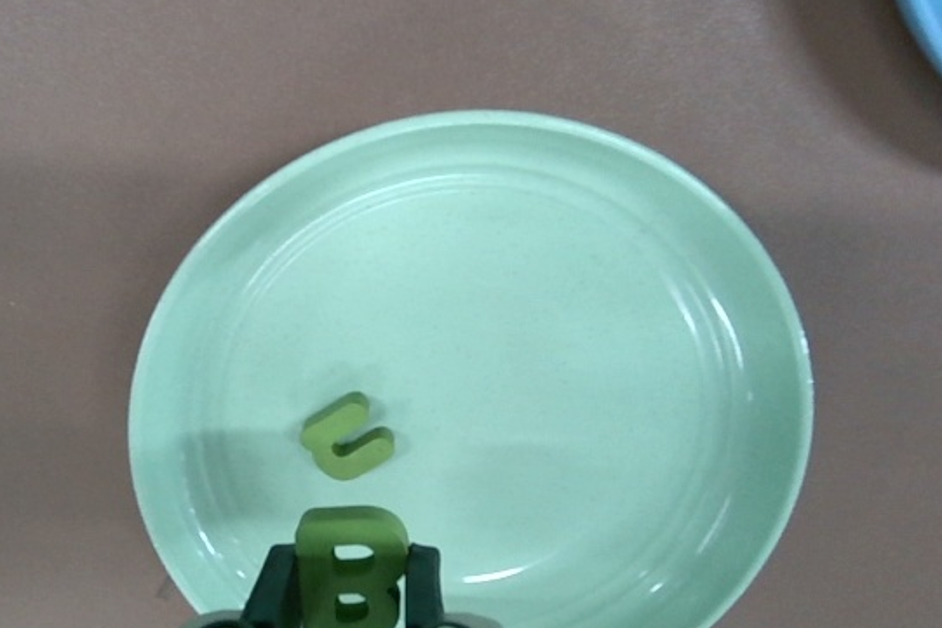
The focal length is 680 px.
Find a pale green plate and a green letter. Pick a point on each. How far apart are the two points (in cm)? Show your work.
Pale green plate: pixel (669, 277), depth ~ 19.7 cm
Green letter: pixel (342, 430), depth ~ 20.9 cm
Offset in the image plane ~ 10.7 cm
Depth offset = 20.9 - 19.7 = 1.2 cm
Straight-line distance = sqrt(offset in the image plane**2 + depth offset**2) = sqrt(10.7**2 + 1.2**2) = 10.8 cm
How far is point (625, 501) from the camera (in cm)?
22.6
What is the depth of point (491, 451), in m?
0.220
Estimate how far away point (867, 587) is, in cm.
24.4
